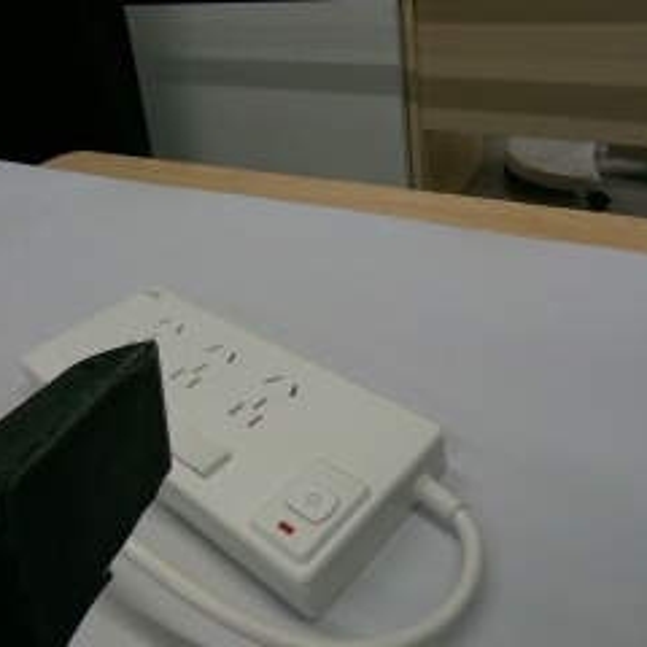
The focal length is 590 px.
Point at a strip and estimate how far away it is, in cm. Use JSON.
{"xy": [246, 432], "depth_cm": 24.8}
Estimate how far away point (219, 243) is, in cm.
44.6
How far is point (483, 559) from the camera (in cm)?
22.1
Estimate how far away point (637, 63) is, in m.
1.28
